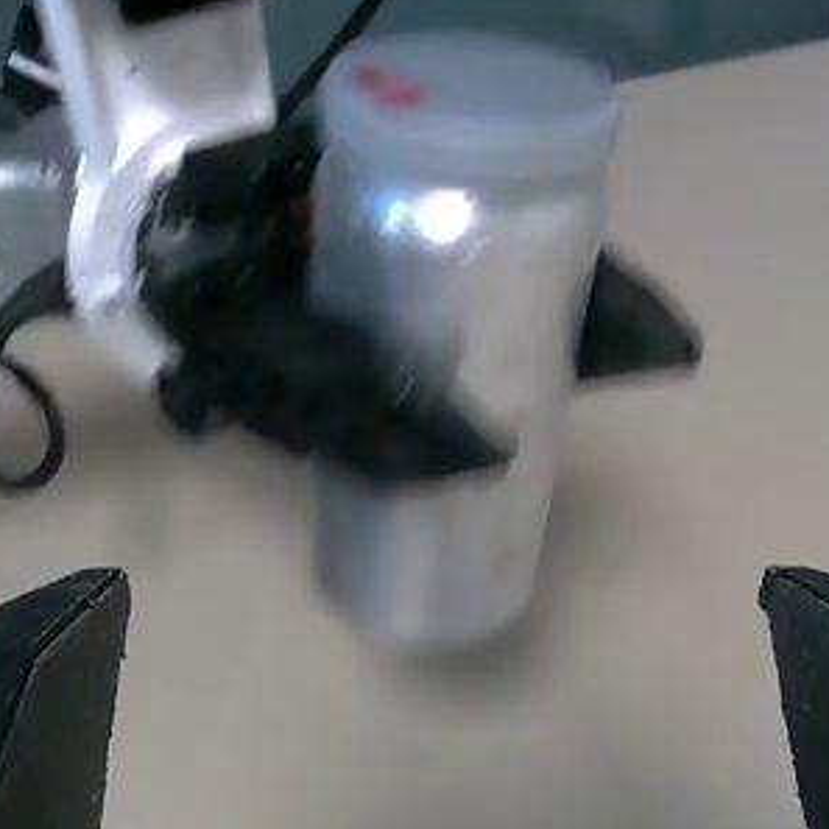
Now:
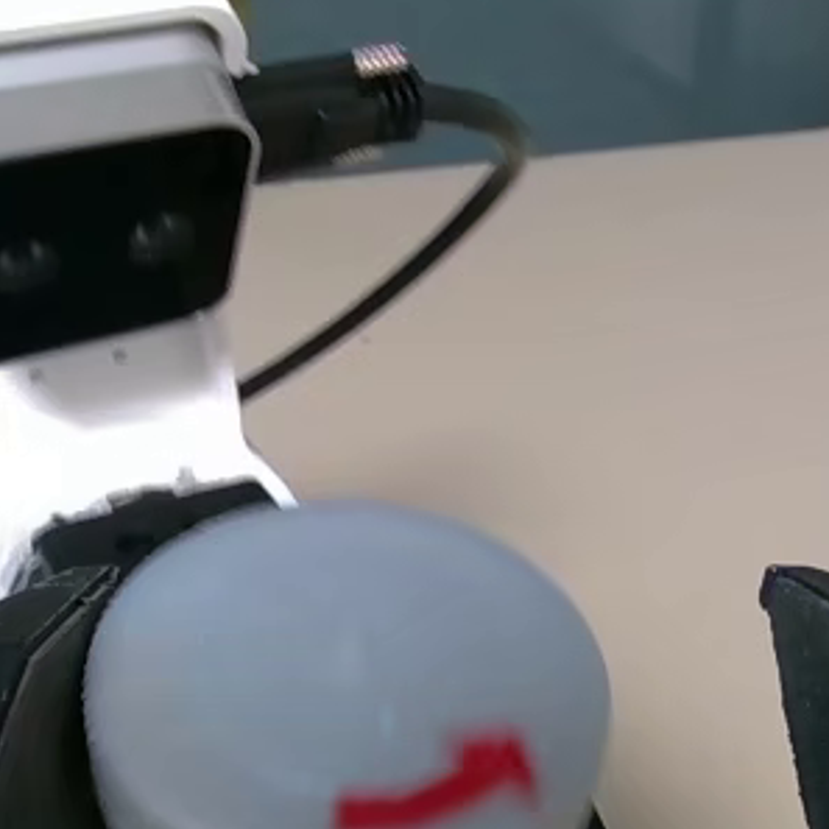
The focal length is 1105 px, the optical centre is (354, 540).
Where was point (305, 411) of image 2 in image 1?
hidden
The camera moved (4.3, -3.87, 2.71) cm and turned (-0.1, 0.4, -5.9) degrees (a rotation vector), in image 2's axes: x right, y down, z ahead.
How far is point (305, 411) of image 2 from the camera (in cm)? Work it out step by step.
Same point in image 1: hidden, so can't triangulate
Estimated depth ≈ 49.3 cm
